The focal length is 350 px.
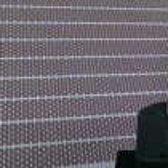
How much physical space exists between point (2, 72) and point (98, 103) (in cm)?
5.1

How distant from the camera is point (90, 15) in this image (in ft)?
0.71

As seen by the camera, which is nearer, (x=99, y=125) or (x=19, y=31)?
(x=99, y=125)

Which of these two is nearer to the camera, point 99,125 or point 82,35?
point 99,125

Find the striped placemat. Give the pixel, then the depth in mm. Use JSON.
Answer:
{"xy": [37, 69], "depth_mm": 191}

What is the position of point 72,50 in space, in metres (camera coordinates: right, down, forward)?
(-0.005, -0.018, 0.200)

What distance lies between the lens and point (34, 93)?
182 millimetres

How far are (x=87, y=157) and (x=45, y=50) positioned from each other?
67 mm

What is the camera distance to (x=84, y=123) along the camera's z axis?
0.17 metres

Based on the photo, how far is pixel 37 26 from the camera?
0.21 meters

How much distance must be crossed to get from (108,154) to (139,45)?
0.07m

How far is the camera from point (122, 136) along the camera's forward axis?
0.556 ft

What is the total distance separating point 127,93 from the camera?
0.607ft

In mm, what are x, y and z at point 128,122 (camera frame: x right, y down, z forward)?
(23, 19, 175)

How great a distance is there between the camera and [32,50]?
0.20 m

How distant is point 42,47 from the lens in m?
0.20

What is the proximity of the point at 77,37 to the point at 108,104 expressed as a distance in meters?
0.05
